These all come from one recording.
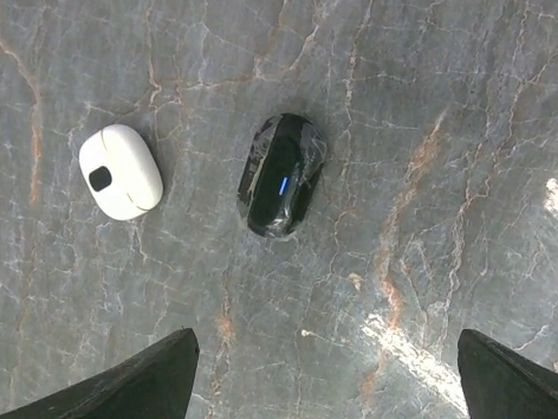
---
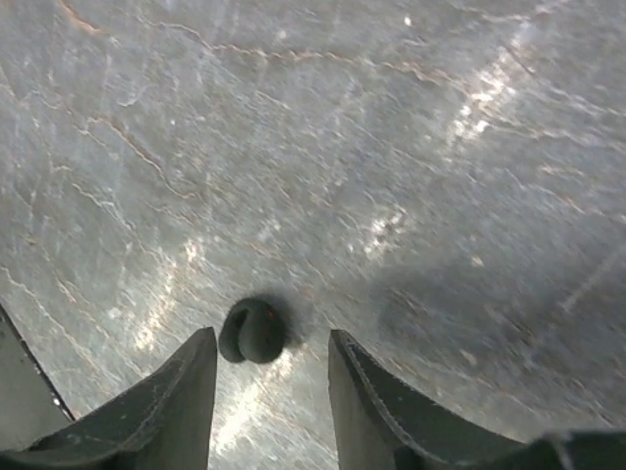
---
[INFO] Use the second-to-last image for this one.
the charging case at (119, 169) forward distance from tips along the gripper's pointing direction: 140 mm
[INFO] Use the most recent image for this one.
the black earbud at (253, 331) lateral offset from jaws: left by 6 mm
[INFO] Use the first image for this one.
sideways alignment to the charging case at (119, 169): left by 121 mm
